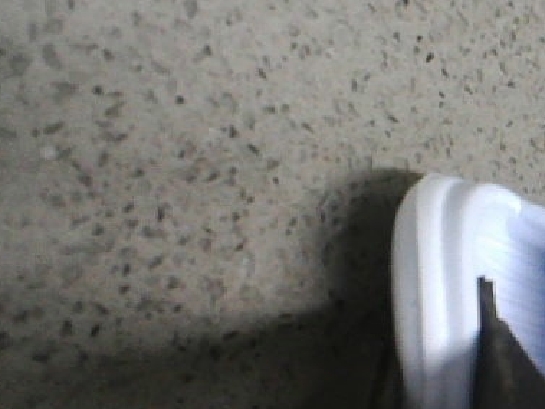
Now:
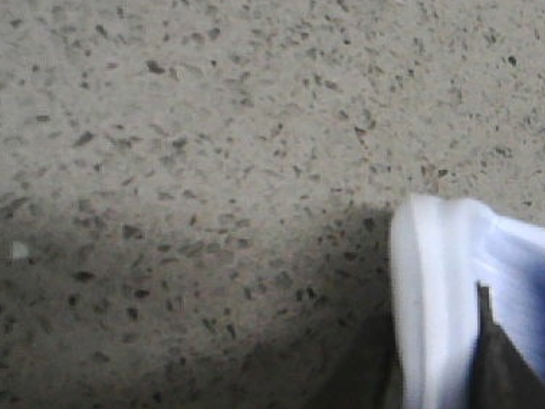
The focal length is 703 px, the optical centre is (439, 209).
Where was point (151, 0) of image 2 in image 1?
out of view
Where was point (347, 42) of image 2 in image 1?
out of view
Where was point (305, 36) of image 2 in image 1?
out of view
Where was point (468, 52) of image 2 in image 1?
out of view
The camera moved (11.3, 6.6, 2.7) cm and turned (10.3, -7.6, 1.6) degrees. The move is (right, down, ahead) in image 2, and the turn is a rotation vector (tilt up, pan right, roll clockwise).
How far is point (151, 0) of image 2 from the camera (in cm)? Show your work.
Same point in image 1: out of view, so can't triangulate
Depth ≈ 14.4 cm
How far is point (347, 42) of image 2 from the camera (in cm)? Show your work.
Same point in image 1: out of view, so can't triangulate
Depth ≈ 16.9 cm
